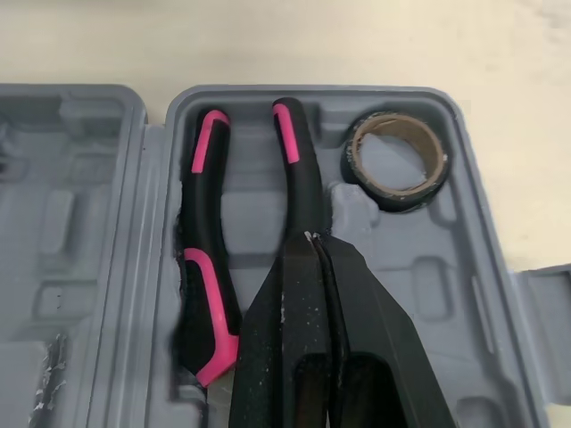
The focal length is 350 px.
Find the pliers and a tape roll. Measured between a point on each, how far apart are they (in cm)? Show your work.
Pliers: pixel (210, 277), depth ≈ 11.0 cm
Tape roll: pixel (397, 199), depth ≈ 13.0 cm
Offset across the image ≈ 7.0 cm
Depth offset = 13.0 - 11.0 = 2.0 cm
Straight-line distance = √(offset across the image² + depth offset²) = √(7.0² + 2.0²) = 7.3 cm
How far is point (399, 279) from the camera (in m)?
0.123
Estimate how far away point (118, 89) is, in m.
0.134
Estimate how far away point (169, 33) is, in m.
0.172
